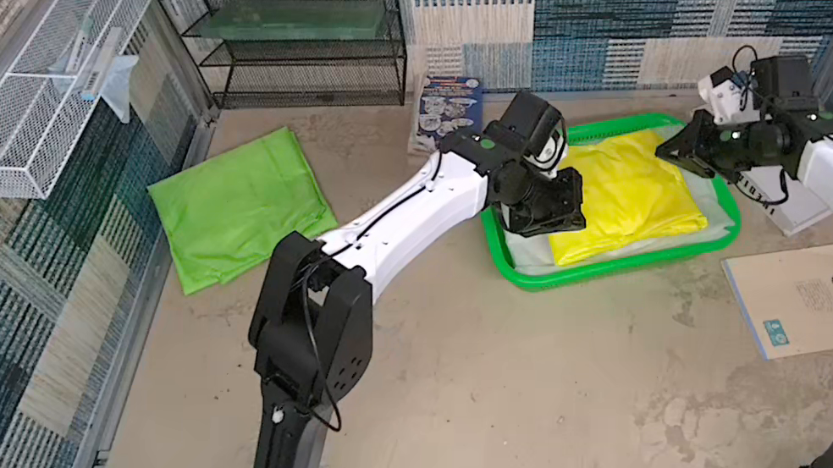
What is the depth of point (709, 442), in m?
0.836
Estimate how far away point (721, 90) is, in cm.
85.0
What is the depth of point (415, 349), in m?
0.935
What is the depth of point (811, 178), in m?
0.641
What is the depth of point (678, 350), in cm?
91.4
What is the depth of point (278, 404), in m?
0.563
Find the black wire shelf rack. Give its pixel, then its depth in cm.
(293, 11), 108.4 cm
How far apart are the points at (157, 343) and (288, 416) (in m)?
0.487
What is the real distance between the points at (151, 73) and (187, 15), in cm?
11.5
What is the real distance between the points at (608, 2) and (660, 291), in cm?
49.8
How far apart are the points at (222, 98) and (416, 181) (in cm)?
66.0
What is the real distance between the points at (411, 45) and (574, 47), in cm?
30.0
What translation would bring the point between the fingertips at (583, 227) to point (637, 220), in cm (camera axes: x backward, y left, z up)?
-5.2, -8.5, 0.4
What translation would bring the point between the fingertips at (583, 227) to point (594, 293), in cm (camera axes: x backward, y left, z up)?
-9.0, -3.0, -10.9
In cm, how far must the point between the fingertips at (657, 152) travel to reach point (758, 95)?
18.2
